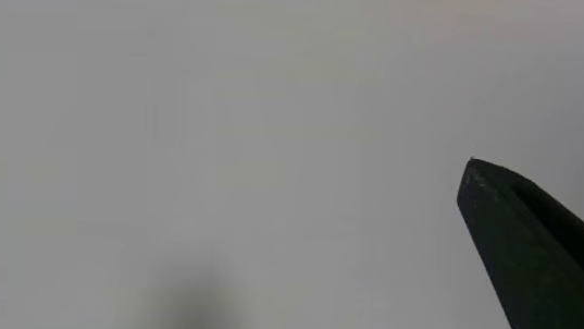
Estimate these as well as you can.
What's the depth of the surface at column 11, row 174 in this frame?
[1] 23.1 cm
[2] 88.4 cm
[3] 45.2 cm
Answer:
1
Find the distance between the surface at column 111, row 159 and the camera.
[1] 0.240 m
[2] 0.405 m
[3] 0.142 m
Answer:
1
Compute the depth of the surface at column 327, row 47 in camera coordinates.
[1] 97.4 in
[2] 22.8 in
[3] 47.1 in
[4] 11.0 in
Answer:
4
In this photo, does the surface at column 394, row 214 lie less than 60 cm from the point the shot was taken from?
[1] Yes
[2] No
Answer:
1
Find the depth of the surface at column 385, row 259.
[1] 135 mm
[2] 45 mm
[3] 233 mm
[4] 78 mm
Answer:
3
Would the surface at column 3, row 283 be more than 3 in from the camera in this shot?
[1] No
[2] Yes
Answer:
2
